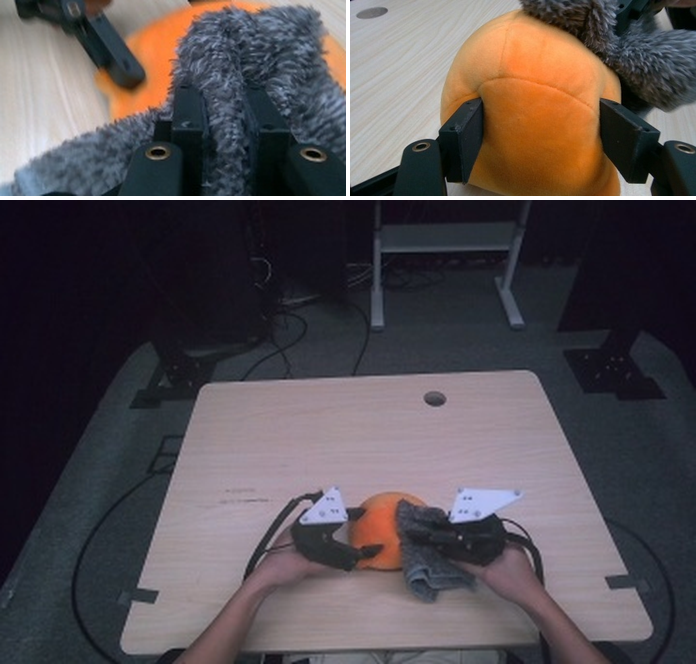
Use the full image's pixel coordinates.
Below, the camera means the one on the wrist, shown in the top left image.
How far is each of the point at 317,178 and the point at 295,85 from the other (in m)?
0.037

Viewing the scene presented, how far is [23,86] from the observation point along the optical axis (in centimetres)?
24.1

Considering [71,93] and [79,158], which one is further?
[71,93]

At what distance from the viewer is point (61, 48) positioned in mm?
269

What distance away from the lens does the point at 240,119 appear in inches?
3.21

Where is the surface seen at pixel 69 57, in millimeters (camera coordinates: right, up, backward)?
(-87, 35, -261)

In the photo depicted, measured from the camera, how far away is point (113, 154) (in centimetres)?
8.5

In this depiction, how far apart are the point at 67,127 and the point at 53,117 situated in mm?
15

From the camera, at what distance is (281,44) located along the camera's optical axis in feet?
0.286

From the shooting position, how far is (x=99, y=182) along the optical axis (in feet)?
0.264

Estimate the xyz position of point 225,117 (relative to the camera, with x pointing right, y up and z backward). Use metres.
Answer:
(0.014, -0.005, -0.081)

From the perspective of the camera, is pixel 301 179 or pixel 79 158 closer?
pixel 301 179

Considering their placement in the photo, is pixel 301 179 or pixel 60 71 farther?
pixel 60 71

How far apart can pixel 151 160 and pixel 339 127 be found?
5.9 cm

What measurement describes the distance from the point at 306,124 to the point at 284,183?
3.0cm

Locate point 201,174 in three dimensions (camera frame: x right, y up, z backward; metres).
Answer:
(0.007, -0.018, -0.075)

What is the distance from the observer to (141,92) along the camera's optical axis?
0.489 ft

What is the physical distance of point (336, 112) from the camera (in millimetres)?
90

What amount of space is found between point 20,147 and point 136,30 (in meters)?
0.138

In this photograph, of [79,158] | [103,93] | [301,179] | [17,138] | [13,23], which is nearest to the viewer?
[301,179]

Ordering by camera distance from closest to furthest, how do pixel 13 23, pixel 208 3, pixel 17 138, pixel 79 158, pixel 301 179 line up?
pixel 301 179 → pixel 79 158 → pixel 208 3 → pixel 17 138 → pixel 13 23

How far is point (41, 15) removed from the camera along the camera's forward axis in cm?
15.2
